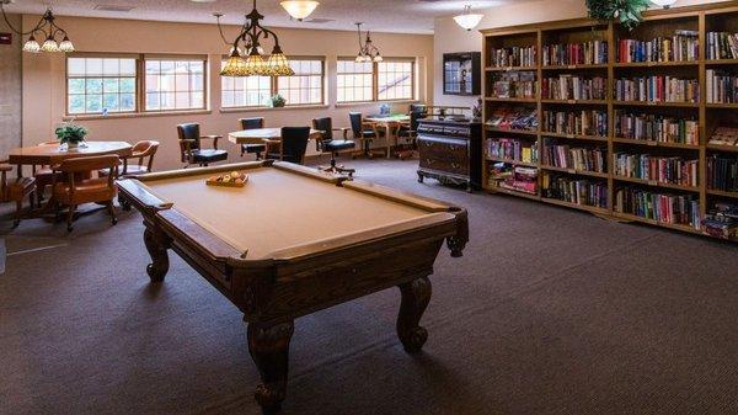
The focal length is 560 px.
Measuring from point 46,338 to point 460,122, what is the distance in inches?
223

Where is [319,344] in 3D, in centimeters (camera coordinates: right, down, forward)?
(-28, 78, 318)

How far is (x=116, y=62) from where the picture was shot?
890 cm

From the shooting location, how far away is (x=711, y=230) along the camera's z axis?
500cm

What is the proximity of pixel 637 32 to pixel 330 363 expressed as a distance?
501 centimetres

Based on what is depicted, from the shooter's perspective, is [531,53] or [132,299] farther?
[531,53]

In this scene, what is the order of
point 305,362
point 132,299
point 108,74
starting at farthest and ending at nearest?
point 108,74 > point 132,299 > point 305,362

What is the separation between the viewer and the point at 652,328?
332 cm

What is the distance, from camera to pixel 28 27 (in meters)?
7.91

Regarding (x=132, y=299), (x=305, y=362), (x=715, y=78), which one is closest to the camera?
(x=305, y=362)

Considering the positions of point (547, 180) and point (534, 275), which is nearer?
point (534, 275)

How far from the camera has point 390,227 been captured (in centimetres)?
258

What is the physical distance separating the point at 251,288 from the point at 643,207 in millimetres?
4805

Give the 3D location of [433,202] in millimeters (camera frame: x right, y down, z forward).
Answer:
(355, -27, 3078)

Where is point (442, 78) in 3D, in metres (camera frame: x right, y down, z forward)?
(1.13, -1.99, 8.65)

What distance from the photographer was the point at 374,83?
39.5 ft

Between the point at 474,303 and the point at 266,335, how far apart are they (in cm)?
175

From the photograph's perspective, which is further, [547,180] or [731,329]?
[547,180]

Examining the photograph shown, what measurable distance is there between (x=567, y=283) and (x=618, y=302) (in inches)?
16.2

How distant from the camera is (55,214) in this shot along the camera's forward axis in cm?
621

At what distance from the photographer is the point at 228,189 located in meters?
3.84

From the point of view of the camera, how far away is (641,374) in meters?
2.79

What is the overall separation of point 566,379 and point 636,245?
8.93 feet
